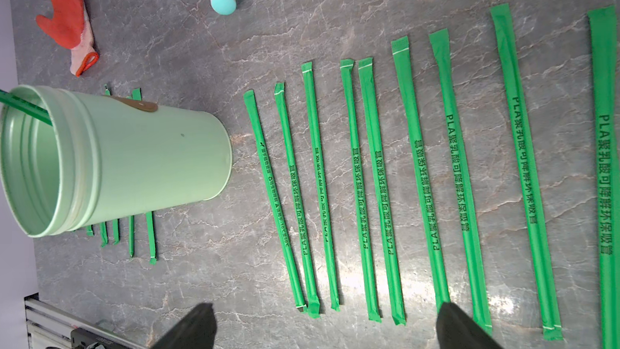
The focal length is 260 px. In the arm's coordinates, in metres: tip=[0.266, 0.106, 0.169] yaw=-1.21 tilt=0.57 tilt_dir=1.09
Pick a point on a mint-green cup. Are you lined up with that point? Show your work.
Mint-green cup: at (118, 161)
Where the gripper would land: (391, 224)
Gap right in the picture ≈ -0.191 m
Gap up in the picture ≈ 0.051 m
Picture right, in the arm's axes = (cos(yaw), sin(yaw)) = (cos(-1.21), sin(-1.21)) = (0.353, -0.936)
Picture up, in the arm's axes = (-sin(yaw), cos(yaw)) = (0.936, 0.353)
Move = gap right × picture right + gap up × picture up = -0.191 × (0.353, -0.936) + 0.051 × (0.936, 0.353) = (-0.020, 0.197) m
Goal = tip + move = (0.266, 0.106) + (-0.020, 0.197) = (0.246, 0.303) m
Length of the move = √((-0.020)² + 0.197²) = 0.198 m
Lined up (within 0.02 m)? 0.198 ≥ 0.02, so no
